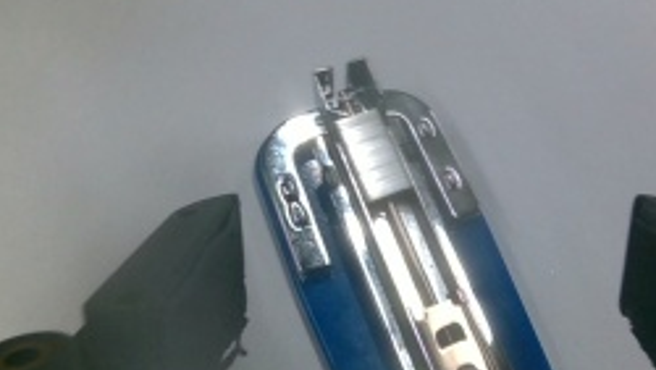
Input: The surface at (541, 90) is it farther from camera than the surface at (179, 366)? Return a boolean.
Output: true
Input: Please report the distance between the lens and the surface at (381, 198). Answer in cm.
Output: The camera is 13.9 cm from the surface at (381, 198).
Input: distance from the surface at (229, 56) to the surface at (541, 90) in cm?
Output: Close to 10.7 cm.
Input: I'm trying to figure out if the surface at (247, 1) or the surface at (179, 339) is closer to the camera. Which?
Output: Pretty sure it's the surface at (179, 339).
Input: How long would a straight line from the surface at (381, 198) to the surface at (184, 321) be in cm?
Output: approx 7.4 cm
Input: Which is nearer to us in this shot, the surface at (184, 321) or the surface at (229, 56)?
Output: The surface at (184, 321).
